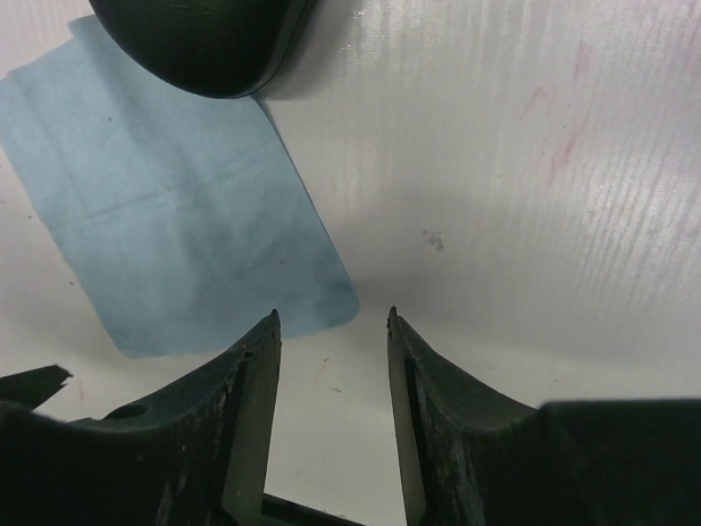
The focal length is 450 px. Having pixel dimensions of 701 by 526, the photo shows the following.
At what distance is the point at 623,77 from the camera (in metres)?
0.118

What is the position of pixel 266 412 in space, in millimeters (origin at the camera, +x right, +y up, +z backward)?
(-23, -41, -122)

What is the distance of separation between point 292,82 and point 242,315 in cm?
9.8

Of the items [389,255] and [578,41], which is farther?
[389,255]

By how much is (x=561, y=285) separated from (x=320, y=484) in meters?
0.155

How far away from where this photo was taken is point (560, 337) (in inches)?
6.02

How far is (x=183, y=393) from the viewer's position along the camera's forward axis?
0.084m

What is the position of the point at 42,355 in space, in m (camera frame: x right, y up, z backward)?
(-0.176, -0.052, -0.251)

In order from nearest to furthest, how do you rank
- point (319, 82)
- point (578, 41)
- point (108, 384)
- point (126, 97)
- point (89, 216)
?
1. point (578, 41)
2. point (319, 82)
3. point (126, 97)
4. point (89, 216)
5. point (108, 384)

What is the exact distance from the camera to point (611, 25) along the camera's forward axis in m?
0.114

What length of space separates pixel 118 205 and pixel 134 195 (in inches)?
0.42

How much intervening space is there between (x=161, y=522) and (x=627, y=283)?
0.141m

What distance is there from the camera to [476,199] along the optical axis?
0.469 ft

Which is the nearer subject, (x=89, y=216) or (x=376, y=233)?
(x=376, y=233)

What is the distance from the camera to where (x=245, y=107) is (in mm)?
154

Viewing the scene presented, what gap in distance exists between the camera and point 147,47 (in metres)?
0.122

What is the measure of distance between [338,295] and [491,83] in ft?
0.299

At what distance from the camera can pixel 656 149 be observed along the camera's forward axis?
122 millimetres

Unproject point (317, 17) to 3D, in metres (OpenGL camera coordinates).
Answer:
(-0.010, 0.075, -0.136)

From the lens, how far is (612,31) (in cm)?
11.5

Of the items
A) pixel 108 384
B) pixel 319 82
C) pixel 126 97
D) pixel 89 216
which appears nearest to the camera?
pixel 319 82

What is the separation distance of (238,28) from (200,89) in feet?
0.075

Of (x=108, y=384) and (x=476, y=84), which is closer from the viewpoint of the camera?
(x=476, y=84)
